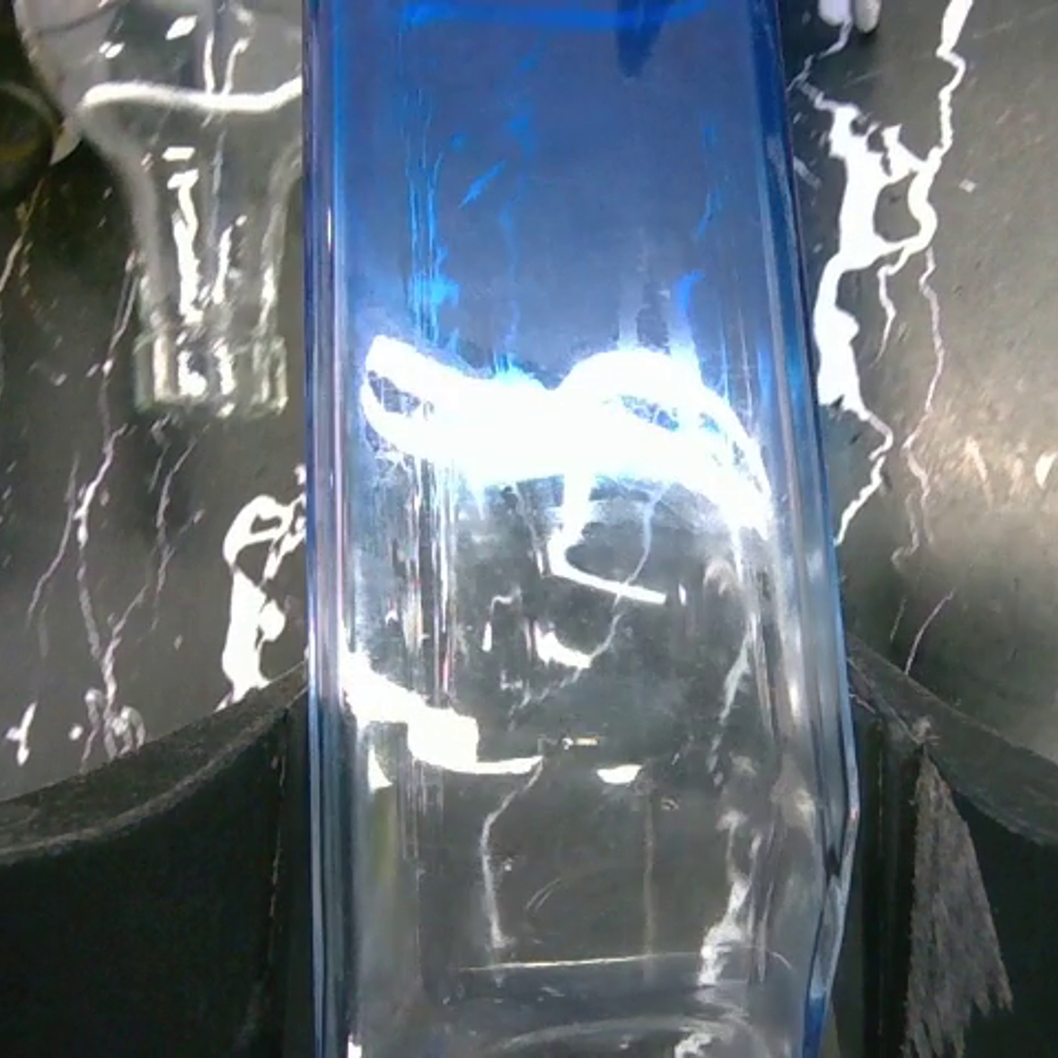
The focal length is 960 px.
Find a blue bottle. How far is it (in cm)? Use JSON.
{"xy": [585, 737], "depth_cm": 10.1}
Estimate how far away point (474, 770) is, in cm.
10.1
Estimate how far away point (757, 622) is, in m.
0.103
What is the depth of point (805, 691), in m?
0.103
